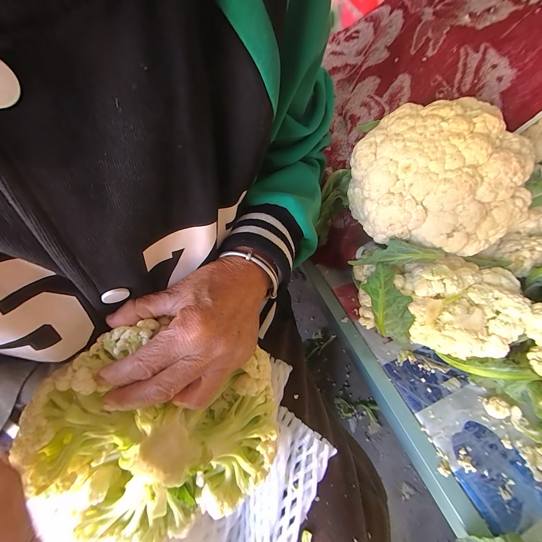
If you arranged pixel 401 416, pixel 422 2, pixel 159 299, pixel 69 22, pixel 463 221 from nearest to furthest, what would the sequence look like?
pixel 69 22 → pixel 159 299 → pixel 463 221 → pixel 401 416 → pixel 422 2

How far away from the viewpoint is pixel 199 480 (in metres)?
0.207

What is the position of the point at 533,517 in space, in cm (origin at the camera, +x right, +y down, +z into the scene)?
(25.8, 24.1, 24.9)

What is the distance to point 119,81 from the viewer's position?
10.5 cm

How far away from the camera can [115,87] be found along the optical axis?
0.348 ft

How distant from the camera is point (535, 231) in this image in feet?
0.970

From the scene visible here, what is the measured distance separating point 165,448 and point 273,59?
0.251 metres

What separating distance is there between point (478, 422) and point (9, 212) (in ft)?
1.486

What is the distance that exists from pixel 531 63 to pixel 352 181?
0.805ft

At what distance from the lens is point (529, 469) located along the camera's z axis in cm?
27.0

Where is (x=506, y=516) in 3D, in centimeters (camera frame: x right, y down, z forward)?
(23.0, 23.9, 24.7)

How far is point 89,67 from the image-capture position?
9.8 centimetres

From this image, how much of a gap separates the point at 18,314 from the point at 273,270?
0.542 ft

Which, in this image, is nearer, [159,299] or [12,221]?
[12,221]

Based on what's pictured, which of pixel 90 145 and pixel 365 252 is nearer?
pixel 90 145

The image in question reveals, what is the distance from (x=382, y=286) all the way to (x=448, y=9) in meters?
0.417

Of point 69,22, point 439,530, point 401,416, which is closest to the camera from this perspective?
point 69,22

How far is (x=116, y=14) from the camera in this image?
0.094 metres

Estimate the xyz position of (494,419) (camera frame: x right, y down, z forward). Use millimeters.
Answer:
(262, 174, 295)

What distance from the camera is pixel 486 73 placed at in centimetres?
31.3

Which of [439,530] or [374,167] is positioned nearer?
[374,167]

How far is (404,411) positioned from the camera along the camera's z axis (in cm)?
30.1

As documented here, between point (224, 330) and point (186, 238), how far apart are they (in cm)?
7.1
